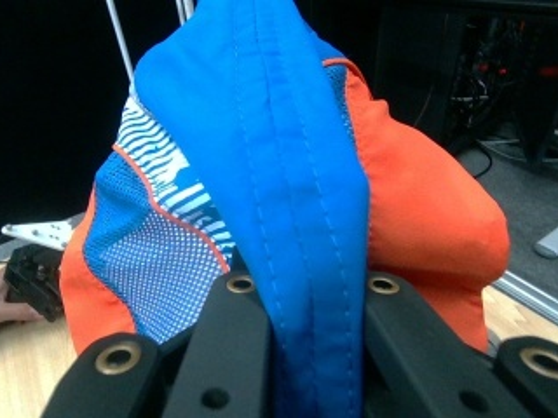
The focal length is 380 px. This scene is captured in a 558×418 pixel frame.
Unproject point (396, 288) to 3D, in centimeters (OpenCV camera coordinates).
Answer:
(2.4, 1.6, 8.0)

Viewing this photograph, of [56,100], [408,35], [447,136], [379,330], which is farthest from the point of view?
[447,136]

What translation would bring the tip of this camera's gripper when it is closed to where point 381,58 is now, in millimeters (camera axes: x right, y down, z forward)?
(430, -649, 1530)

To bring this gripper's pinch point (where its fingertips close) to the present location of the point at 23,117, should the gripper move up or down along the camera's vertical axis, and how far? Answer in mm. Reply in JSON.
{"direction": "up", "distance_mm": 303}

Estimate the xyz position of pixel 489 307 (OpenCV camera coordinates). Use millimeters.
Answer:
(255, 121, 480)

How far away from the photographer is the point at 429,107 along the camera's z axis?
5.290 ft

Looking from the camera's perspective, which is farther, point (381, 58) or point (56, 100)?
point (381, 58)

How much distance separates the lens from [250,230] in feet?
0.25

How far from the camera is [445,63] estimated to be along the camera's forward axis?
1.47 meters

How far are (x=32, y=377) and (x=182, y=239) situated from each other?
1.535 ft

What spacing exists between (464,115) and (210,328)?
6.386ft

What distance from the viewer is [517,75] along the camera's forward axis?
178.2 cm

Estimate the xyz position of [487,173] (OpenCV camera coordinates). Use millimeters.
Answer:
(912, -157, 1730)

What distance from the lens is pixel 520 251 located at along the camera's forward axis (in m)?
1.36

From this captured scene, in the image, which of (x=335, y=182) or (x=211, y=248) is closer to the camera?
(x=335, y=182)

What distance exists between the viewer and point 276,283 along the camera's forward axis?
0.237 feet

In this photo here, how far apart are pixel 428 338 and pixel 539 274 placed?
1.47 m

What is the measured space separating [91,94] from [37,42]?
217 millimetres

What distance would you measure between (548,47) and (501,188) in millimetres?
555

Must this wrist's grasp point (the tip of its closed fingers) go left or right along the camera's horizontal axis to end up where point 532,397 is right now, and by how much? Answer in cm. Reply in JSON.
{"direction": "right", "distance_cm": 3.4}

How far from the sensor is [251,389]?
0.169 feet

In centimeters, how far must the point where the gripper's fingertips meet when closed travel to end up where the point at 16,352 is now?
52.6

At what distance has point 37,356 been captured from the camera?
461 millimetres

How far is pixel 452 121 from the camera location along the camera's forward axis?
1.69 meters

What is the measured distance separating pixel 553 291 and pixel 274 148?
143.6cm

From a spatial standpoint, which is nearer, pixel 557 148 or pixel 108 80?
pixel 108 80

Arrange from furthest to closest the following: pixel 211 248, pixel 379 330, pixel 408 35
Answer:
pixel 408 35, pixel 211 248, pixel 379 330
